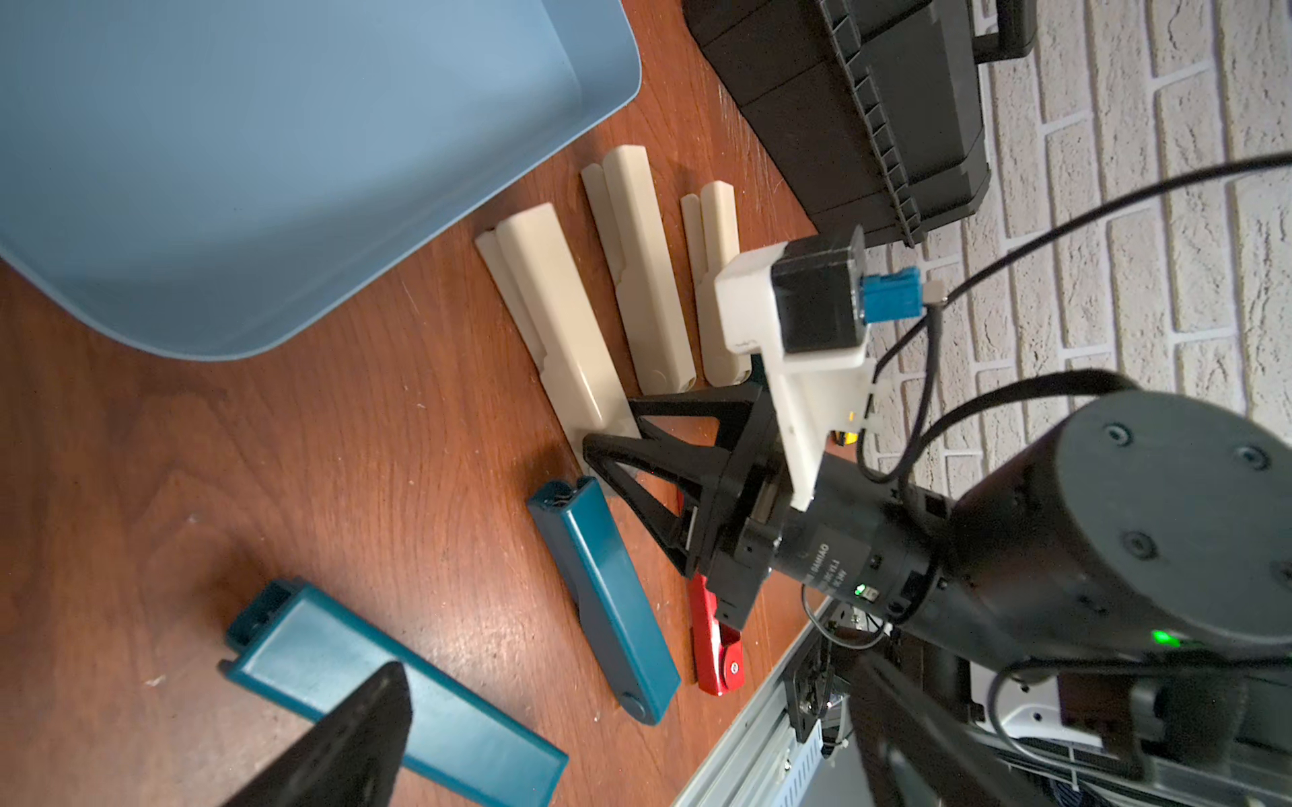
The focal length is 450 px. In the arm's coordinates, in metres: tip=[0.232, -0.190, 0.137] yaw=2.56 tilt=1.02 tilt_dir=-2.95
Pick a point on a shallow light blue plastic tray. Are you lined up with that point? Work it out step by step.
Shallow light blue plastic tray: pixel (239, 149)
Where the gripper would land if lowered straight down: (391, 589)
Error right in the picture: about -0.062 m
Error up in the picture: about 0.142 m
Picture right, in the arm's axes = (cos(yaw), sin(yaw)) = (cos(2.56), sin(2.56)) = (-0.836, 0.549)
Picture up, in the arm's axes = (-sin(yaw), cos(yaw)) = (-0.549, -0.836)
Move = error right * picture right + error up * picture up = -0.062 * (-0.836, 0.549) + 0.142 * (-0.549, -0.836) = (-0.026, -0.153) m
Target = tip + move = (0.232, -0.190) + (-0.026, -0.153) = (0.206, -0.343) m
Distance to move = sqrt((-0.026)^2 + (-0.153)^2) = 0.155 m
Lined up (within 0.02 m)? 0.155 >= 0.02, so no
